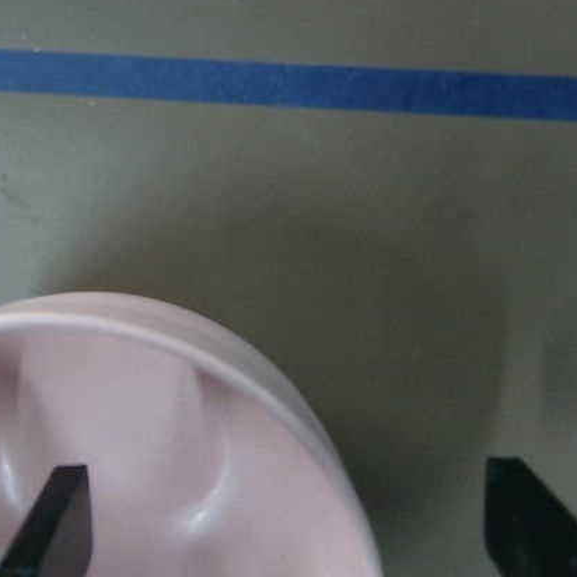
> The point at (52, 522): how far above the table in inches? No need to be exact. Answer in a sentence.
Relative to the table, the height of the point at (52, 522) is 2 inches.
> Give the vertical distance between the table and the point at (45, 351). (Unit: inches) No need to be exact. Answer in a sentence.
The point at (45, 351) is 0 inches above the table.
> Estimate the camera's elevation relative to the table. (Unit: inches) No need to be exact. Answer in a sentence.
The lens's height over the table is 6 inches.
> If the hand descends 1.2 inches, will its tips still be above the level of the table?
no
